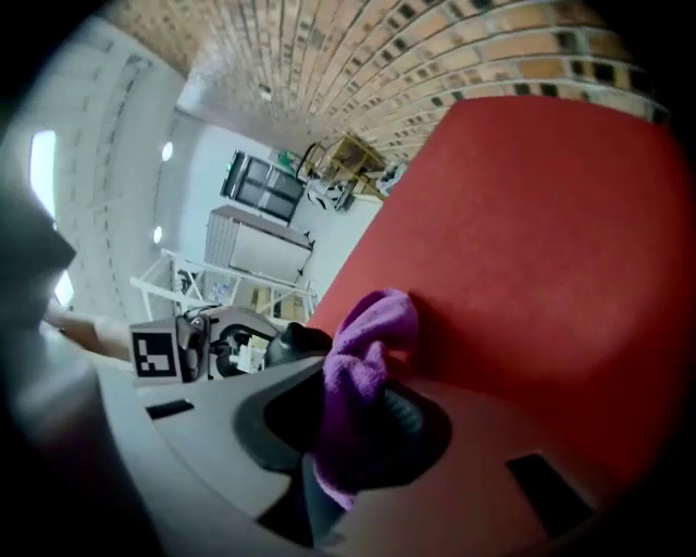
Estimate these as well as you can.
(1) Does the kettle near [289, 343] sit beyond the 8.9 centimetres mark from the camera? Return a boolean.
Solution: True
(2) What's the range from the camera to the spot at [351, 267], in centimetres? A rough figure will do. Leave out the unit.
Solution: 31
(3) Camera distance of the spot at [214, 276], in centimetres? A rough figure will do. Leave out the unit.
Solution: 159
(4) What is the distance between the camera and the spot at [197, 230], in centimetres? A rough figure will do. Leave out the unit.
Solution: 365
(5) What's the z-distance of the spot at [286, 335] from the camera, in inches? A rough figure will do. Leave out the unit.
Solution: 7
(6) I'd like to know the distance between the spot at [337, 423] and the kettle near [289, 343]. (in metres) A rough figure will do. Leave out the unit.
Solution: 0.10
